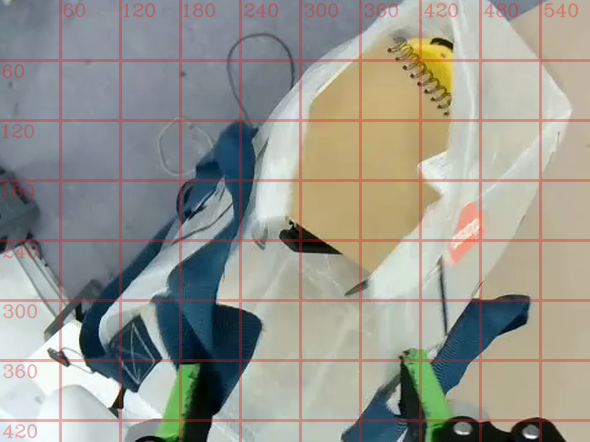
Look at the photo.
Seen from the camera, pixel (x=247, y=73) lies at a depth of 1.41 m.
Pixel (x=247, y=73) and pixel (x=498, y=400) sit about 1.23 m from each other.
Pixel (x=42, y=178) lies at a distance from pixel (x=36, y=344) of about 0.94 m.
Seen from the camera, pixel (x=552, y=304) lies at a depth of 0.41 m.
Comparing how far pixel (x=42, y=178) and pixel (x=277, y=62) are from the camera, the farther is pixel (x=42, y=178).
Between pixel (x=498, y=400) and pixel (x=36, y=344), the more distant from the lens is pixel (x=36, y=344).
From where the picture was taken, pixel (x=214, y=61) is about 1.44 m away.
